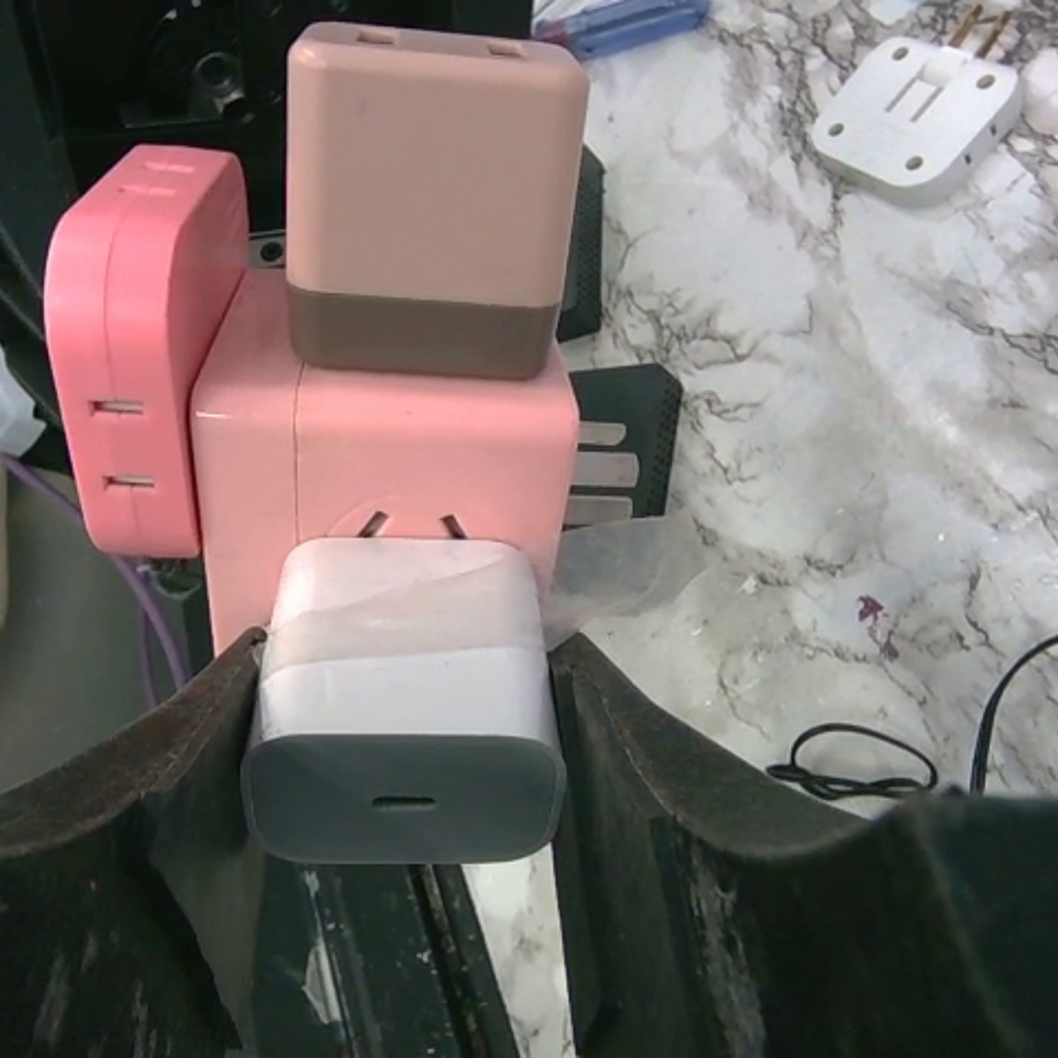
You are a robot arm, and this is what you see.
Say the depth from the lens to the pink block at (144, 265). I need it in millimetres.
~118 mm
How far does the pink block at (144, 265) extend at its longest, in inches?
~2.6 in
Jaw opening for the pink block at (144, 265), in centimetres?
~2.2 cm
